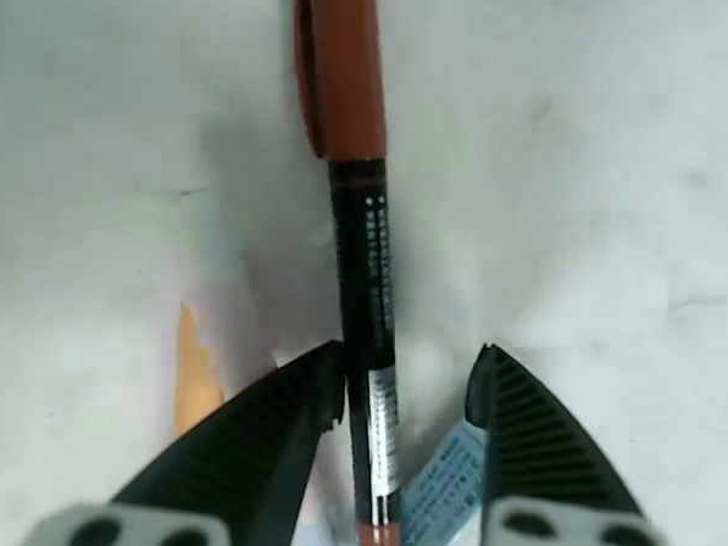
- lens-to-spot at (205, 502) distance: 8.2 cm
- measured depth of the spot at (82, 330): 11.5 cm
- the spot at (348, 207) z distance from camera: 9.7 cm
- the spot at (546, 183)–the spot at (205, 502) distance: 8.5 cm
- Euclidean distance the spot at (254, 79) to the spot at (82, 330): 6.3 cm
